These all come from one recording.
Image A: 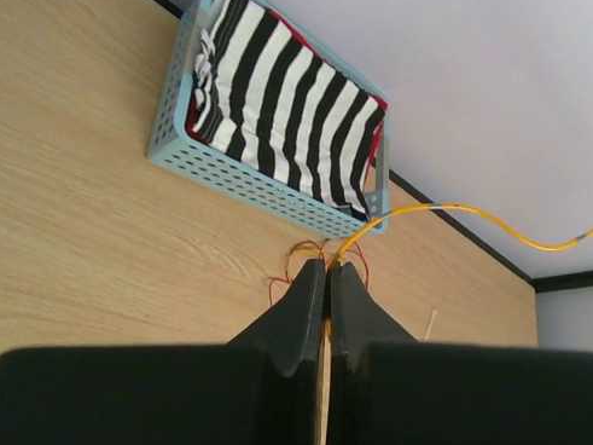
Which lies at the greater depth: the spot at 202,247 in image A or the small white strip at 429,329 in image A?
The small white strip at 429,329 in image A
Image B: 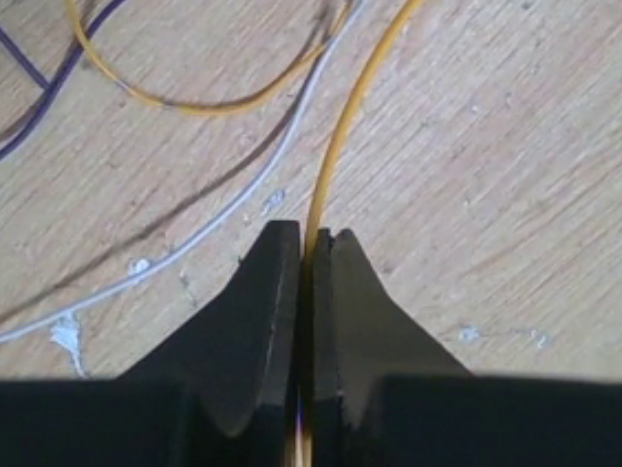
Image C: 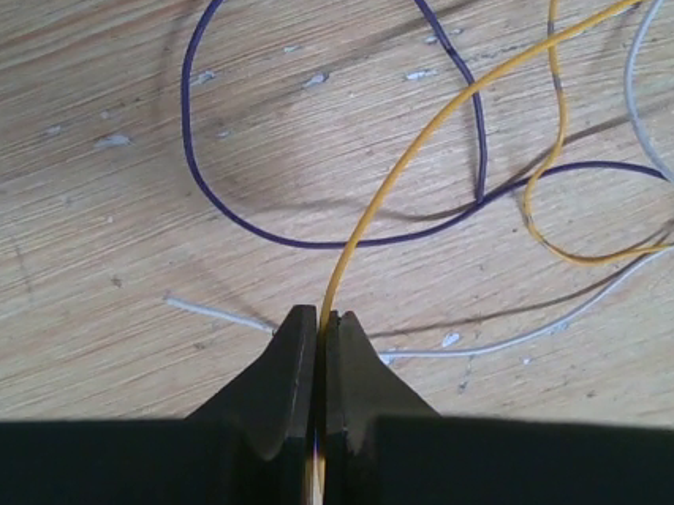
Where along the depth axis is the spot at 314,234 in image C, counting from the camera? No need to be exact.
18 cm
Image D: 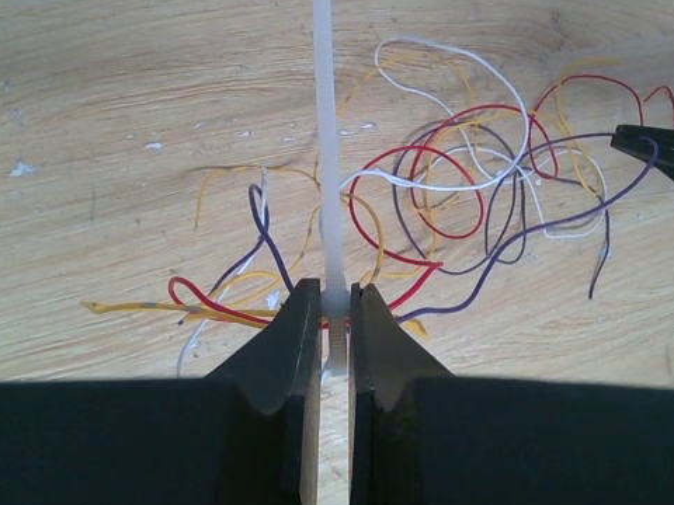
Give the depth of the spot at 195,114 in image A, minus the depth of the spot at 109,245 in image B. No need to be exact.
20 cm
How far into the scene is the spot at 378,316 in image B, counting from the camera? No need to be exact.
10 cm
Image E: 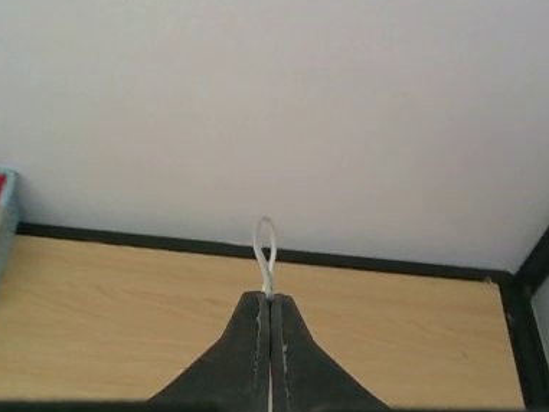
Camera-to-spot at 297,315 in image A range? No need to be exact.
10 cm
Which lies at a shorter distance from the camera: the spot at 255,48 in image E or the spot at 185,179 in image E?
The spot at 255,48 in image E
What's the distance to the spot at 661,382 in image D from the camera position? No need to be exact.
45 cm
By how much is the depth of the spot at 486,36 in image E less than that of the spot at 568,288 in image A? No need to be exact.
51 cm
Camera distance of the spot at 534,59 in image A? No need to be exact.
54 cm
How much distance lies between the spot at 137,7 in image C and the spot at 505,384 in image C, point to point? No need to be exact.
17 cm
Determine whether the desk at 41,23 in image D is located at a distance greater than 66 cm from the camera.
No
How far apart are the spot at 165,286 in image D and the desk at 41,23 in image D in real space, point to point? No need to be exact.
15 cm
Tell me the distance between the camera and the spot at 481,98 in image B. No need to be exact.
24 cm
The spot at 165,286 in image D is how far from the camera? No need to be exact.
31 cm
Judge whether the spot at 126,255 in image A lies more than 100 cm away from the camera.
No
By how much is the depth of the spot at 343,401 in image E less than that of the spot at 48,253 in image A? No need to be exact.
32 cm
